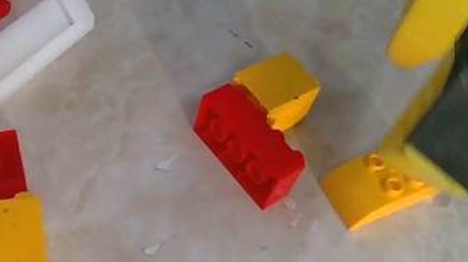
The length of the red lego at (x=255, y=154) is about 6.7 cm.
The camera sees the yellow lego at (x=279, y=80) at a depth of 30.0 cm.
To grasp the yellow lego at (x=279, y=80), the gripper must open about 4.0 cm.
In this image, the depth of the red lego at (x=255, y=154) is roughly 27.4 cm.
